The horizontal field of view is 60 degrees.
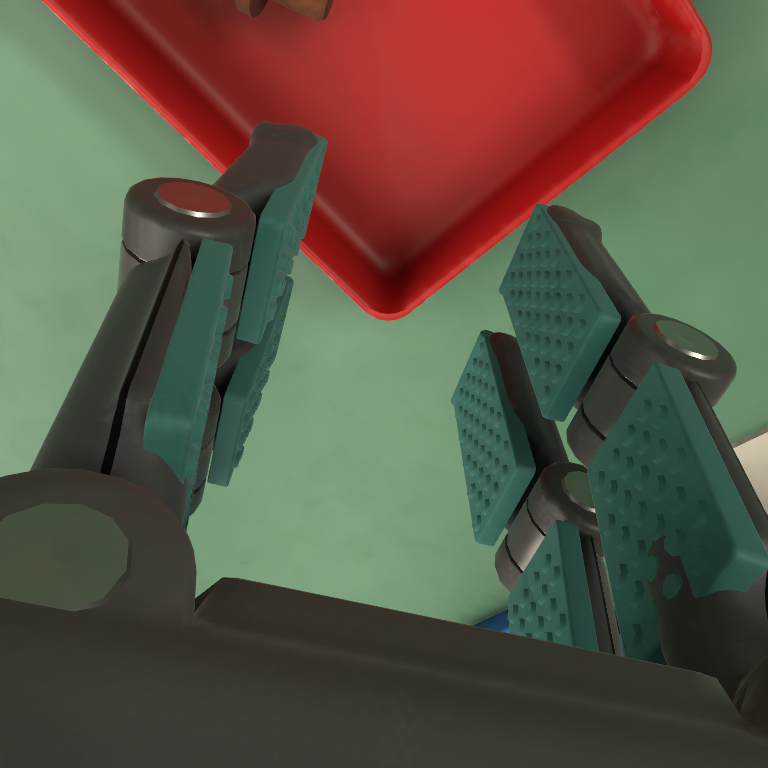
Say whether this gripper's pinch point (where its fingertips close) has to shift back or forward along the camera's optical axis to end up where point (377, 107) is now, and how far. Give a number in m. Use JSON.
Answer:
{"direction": "forward", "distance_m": 0.082}

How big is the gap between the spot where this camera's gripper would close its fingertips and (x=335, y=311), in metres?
0.129

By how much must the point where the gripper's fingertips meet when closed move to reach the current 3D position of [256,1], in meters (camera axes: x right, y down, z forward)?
(-0.036, -0.091, 0.051)

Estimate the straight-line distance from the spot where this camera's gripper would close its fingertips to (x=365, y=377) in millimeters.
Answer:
144

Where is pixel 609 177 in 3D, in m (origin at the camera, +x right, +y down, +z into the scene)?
(0.076, -0.069, 0.226)

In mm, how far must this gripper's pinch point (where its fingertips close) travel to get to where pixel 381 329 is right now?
131

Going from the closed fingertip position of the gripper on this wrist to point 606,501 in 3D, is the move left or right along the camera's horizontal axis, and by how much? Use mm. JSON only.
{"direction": "right", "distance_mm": 27}

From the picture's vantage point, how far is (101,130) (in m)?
0.220

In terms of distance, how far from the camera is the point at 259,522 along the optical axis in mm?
319

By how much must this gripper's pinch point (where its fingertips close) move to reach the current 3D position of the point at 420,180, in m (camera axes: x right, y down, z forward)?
(0.010, -0.056, 0.094)

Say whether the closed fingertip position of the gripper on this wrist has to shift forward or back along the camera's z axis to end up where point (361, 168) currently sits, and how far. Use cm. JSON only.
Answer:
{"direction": "forward", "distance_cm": 9.3}

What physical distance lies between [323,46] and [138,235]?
0.487ft

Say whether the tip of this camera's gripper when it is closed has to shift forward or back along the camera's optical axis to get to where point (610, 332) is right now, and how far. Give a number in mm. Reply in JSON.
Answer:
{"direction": "back", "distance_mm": 32}

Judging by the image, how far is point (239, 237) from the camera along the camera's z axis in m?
0.081

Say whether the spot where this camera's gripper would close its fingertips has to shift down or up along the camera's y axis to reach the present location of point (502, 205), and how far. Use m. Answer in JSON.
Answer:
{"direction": "up", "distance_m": 0.045}

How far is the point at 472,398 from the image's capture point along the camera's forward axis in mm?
143

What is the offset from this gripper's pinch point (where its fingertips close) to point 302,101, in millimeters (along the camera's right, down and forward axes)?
(-28, -77, 81)

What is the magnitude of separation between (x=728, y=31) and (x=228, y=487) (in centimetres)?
25.5

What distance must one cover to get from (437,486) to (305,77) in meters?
0.178

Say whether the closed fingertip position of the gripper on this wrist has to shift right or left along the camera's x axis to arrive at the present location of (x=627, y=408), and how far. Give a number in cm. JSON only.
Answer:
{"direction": "right", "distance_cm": 3.1}
